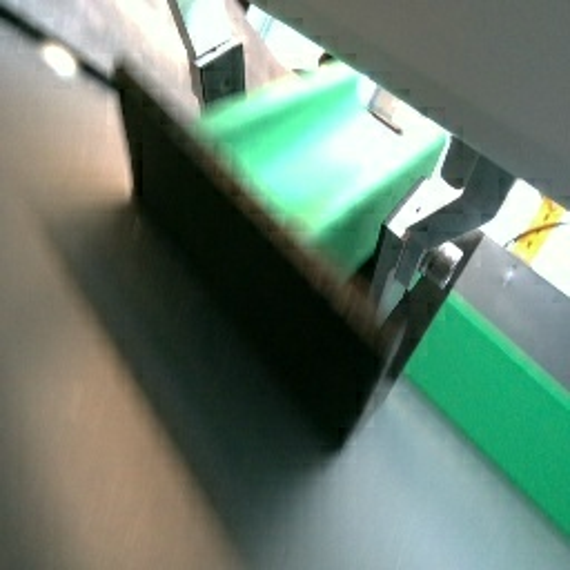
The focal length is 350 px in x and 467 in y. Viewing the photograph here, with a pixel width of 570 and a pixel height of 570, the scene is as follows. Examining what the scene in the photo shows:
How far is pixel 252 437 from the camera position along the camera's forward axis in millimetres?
90

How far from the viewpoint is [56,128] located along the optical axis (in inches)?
6.25

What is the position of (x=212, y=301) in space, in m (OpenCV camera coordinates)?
(-0.024, 0.005, 0.126)

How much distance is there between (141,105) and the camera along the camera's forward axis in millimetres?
116

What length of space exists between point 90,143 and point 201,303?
4.01 inches

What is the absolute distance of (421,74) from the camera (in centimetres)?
7.2

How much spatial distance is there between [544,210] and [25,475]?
2.294 feet

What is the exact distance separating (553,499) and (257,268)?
0.215 m

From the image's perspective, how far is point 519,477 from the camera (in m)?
0.205

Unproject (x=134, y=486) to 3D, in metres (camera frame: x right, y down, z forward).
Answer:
(-0.025, 0.026, 0.060)

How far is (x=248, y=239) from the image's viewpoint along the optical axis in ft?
0.326

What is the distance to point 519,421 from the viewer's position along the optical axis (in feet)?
0.670

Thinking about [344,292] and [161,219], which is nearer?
[344,292]

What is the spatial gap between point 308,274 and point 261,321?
2.9cm

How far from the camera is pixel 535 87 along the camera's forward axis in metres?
0.060

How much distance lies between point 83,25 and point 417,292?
29.1cm

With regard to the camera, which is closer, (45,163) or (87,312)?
(87,312)

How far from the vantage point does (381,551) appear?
90mm

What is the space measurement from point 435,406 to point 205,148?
192 mm

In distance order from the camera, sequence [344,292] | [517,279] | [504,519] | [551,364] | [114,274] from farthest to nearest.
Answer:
1. [517,279]
2. [551,364]
3. [504,519]
4. [114,274]
5. [344,292]

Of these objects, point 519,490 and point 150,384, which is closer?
point 150,384

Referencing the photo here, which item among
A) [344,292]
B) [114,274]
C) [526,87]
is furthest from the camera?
[114,274]

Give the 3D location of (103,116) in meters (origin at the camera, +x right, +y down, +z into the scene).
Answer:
(-0.116, -0.083, 0.228)
